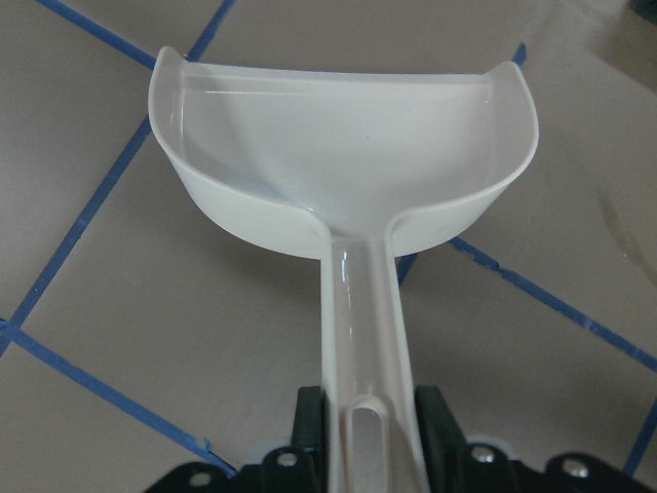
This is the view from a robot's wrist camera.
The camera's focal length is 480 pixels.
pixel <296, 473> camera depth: 4.2 inches
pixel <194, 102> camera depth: 11.7 inches
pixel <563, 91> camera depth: 16.4 inches
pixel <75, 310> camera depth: 14.7 inches
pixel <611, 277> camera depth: 15.8 inches
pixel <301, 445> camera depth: 4.6 inches
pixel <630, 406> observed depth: 15.3 inches
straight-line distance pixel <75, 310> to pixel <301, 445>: 12.6 inches
